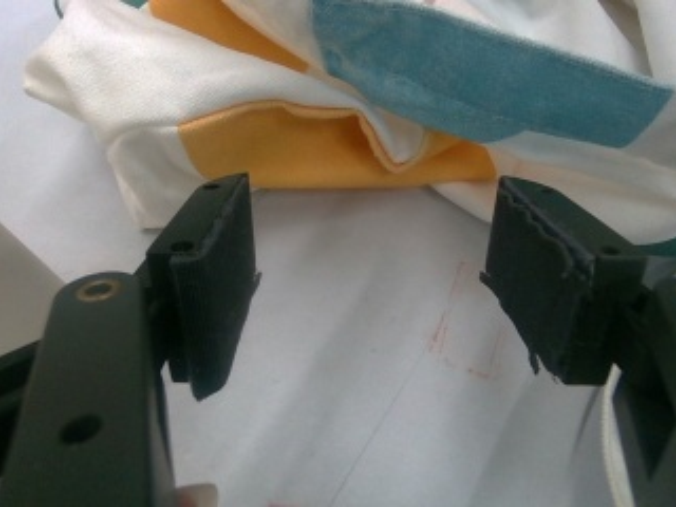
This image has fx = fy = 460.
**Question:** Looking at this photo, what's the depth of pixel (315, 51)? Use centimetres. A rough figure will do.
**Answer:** ~13 centimetres

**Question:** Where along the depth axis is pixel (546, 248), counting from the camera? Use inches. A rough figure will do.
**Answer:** ~4 inches

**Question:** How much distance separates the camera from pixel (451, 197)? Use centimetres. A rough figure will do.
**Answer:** ~20 centimetres

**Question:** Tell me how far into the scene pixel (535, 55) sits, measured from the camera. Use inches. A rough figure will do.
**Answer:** ~5 inches

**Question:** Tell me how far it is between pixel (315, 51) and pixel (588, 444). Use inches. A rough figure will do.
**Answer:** ~6 inches

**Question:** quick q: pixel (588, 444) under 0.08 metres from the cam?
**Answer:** nope

